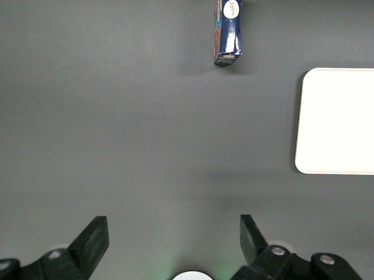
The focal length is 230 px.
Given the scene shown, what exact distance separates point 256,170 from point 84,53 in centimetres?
50.3

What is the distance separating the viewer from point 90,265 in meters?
0.124

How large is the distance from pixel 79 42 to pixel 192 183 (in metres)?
0.433

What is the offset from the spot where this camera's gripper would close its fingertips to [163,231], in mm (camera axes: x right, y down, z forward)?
(-61, 198, 473)

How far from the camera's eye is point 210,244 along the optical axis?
64.5 cm

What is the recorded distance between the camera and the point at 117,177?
1.953 ft

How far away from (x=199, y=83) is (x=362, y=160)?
46.8 centimetres

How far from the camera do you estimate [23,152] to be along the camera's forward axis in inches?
22.83

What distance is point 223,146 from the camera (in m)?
0.572

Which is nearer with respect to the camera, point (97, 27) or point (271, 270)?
point (271, 270)

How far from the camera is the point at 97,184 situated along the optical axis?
23.63 inches

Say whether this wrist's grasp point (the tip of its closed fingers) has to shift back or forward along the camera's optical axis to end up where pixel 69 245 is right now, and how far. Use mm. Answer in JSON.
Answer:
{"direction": "back", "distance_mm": 49}

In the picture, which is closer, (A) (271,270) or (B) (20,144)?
(A) (271,270)

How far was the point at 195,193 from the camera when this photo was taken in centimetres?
60.5

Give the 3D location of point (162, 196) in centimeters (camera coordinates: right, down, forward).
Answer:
(-7.1, 14.5, 60.9)

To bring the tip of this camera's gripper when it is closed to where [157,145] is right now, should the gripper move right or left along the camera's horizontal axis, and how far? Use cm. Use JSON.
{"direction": "left", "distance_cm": 6.6}

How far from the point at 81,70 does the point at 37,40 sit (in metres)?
0.112

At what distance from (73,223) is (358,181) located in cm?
77.7

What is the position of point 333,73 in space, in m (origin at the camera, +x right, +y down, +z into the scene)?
(0.339, -0.163, 0.525)

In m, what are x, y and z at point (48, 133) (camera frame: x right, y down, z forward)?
(-0.353, -0.025, 0.566)

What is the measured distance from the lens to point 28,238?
0.644 meters

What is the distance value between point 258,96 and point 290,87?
0.249 ft

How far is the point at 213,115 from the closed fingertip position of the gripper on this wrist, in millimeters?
414

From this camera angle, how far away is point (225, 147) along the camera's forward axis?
572 mm

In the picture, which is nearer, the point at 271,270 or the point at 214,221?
the point at 271,270
